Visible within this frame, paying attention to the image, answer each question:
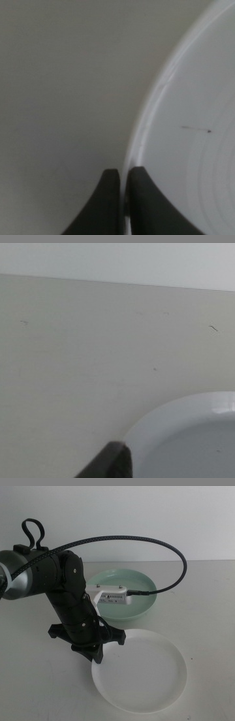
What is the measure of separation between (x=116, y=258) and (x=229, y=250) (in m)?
0.157

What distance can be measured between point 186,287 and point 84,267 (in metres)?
0.145

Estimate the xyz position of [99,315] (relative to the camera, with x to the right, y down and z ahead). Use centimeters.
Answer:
(-2.1, -5.5, 57.1)

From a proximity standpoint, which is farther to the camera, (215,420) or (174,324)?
(174,324)

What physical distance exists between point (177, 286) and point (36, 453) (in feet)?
1.201

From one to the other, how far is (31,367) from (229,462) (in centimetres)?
22.3

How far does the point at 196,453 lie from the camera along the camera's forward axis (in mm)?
347

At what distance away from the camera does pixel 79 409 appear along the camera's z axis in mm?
407

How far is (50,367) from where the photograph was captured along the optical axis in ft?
1.540

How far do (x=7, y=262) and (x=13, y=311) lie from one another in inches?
5.18

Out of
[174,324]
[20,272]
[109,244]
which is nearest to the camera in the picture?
[174,324]

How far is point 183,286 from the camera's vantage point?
649mm

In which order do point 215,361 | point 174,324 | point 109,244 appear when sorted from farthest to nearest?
point 109,244, point 174,324, point 215,361

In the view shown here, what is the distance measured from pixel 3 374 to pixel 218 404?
0.206m

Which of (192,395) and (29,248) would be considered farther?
(29,248)

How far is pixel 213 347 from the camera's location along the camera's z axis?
1.644ft

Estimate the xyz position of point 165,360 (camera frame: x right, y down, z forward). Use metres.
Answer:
(0.049, 0.000, 0.478)

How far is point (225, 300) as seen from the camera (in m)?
0.610

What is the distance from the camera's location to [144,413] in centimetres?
40.1

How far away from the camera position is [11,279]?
26.04 inches

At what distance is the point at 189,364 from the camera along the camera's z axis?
0.471 m

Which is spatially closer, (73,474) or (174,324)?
(73,474)

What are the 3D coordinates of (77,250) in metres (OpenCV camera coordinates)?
(-0.054, -0.151, 0.648)
